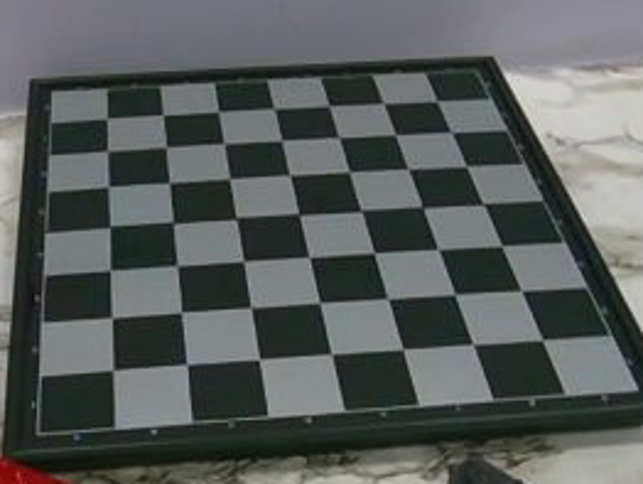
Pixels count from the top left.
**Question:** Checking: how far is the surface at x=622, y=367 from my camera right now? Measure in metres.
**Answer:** 0.481 metres

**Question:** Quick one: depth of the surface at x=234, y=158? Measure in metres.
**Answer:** 0.590 metres

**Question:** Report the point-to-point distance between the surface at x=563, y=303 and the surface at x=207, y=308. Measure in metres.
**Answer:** 0.184 metres

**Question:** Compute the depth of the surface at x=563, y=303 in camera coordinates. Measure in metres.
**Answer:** 0.512 metres

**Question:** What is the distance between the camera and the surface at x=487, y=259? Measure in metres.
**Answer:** 0.535 metres

